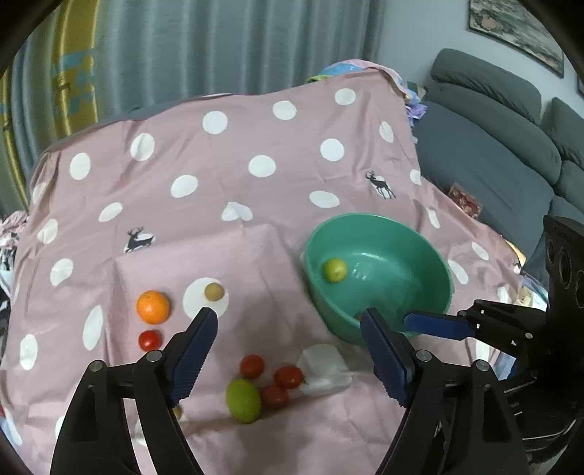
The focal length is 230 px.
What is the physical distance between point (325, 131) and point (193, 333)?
63.0 cm

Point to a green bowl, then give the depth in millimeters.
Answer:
[401, 288], 330 millimeters

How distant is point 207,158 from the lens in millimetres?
506

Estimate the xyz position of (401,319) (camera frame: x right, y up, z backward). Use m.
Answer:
(0.165, -0.103, -0.292)

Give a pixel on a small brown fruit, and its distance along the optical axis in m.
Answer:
[214,291], 0.288 m

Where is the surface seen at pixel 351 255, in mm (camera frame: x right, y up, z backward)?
(101, -10, -364)

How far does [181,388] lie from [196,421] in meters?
0.192

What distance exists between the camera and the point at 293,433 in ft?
0.543

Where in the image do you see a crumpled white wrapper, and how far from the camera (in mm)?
[323,369], 219 mm

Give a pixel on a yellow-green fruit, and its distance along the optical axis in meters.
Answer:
[334, 269], 0.319 meters

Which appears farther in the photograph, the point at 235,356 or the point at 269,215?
the point at 269,215

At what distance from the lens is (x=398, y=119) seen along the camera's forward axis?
1.846 ft

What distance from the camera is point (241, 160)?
1.754ft

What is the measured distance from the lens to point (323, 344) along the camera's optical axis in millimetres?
237

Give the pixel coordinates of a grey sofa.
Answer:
(485,154)

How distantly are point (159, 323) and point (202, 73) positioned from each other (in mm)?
979

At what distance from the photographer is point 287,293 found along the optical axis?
290 mm

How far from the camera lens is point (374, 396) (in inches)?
8.02

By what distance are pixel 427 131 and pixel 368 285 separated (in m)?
0.692

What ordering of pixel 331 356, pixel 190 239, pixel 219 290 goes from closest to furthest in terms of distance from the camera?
pixel 331 356, pixel 219 290, pixel 190 239

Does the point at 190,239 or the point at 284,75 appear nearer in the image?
the point at 190,239

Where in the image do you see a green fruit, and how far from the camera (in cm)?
[243,400], 18.2 cm

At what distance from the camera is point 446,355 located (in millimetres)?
247
